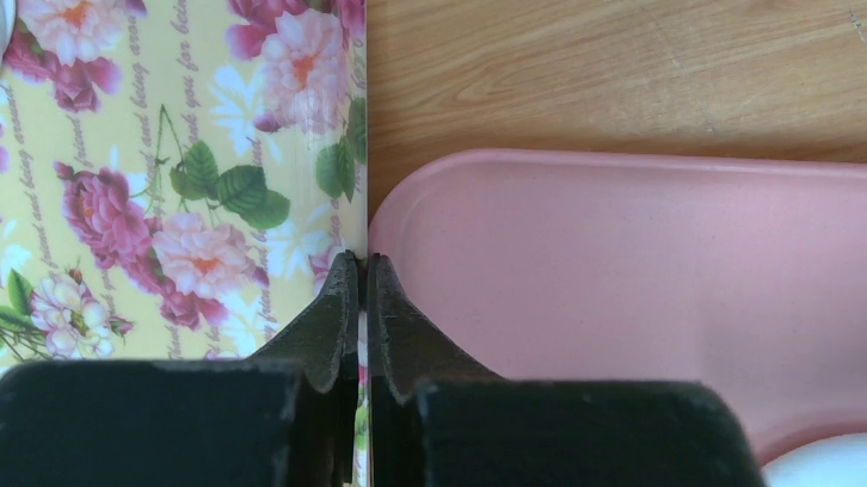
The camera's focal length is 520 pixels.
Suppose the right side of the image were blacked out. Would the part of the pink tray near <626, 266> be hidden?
yes
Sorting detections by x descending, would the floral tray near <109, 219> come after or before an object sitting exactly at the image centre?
after
